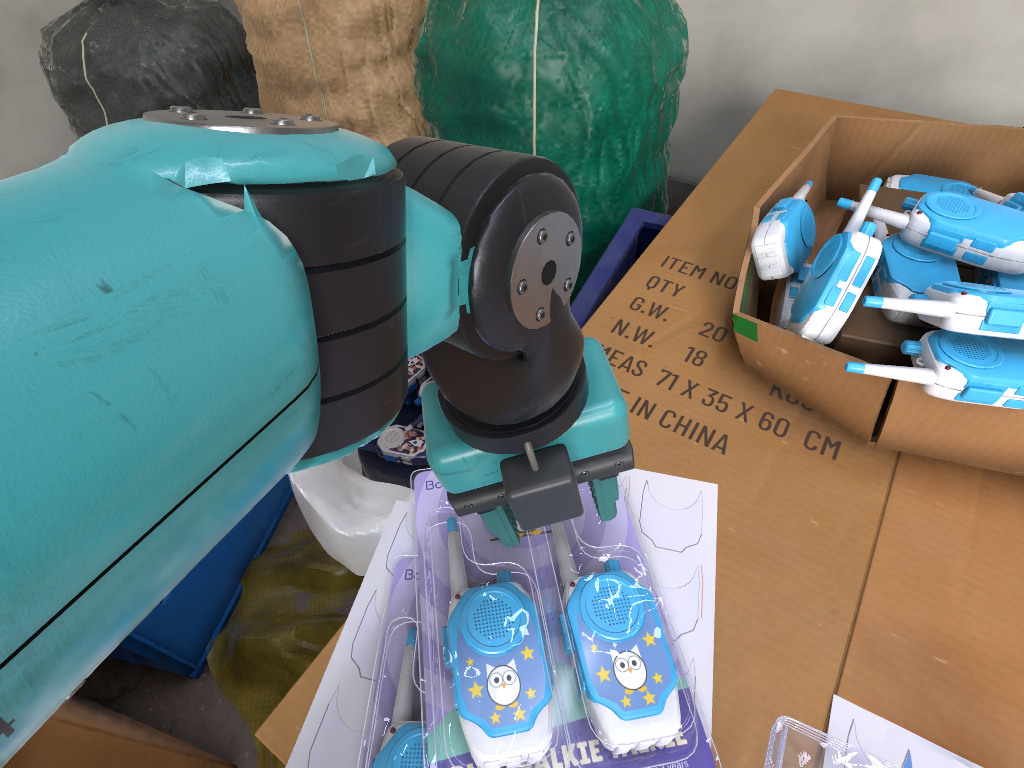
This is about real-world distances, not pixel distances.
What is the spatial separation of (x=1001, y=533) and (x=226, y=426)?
20.08 inches

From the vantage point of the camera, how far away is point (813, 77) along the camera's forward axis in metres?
1.078

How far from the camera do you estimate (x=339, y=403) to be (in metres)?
0.133

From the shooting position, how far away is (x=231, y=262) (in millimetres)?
96

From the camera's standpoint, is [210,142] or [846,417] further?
[846,417]

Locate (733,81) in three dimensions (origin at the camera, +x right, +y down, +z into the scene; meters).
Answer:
(0.467, -0.637, 1.161)

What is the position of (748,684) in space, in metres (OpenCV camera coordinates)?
(0.146, 0.186, 0.341)

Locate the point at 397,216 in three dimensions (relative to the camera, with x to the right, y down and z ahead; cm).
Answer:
(-2.7, -4.0, 13.2)

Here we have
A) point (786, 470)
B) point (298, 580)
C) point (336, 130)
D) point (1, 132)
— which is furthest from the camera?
point (1, 132)

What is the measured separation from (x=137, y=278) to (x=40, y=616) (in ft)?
0.156

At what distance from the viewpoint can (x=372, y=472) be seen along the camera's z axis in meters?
0.875

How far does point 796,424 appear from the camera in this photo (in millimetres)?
463

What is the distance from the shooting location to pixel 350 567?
561mm

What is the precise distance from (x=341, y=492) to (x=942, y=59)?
47.56 inches

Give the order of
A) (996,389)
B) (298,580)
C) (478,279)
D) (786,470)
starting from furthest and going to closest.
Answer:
(298,580), (786,470), (996,389), (478,279)

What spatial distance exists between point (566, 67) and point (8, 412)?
0.766 metres

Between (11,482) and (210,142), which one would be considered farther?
(210,142)

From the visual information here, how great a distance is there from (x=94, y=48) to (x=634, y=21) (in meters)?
0.995

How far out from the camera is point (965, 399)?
364mm

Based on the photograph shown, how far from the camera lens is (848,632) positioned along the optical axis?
0.358 meters

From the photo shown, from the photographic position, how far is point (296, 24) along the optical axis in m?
0.893

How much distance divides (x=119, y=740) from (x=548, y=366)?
1.944ft

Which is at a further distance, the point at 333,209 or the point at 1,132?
the point at 1,132
